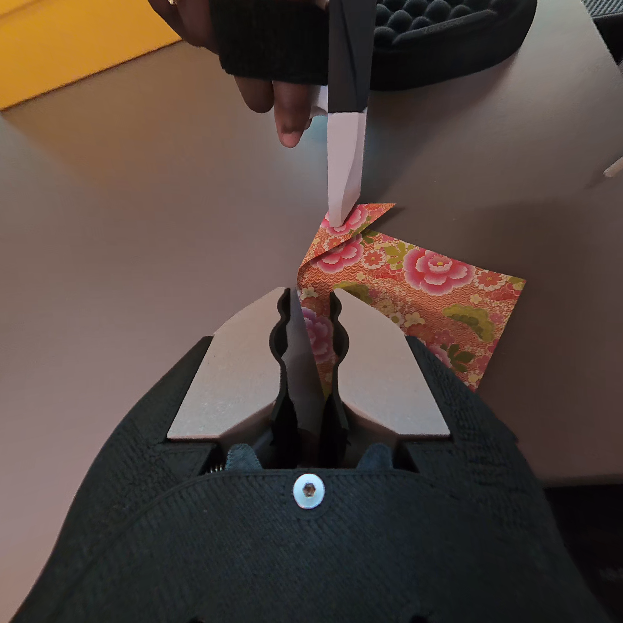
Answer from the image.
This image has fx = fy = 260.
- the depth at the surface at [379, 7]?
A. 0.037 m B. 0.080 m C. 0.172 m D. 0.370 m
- C.
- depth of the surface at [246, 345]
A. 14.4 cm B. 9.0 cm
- B.
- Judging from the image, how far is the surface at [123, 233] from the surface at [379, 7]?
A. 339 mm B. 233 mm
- B.
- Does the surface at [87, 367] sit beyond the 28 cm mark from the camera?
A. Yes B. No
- B.
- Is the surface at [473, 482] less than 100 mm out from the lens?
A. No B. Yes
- B.
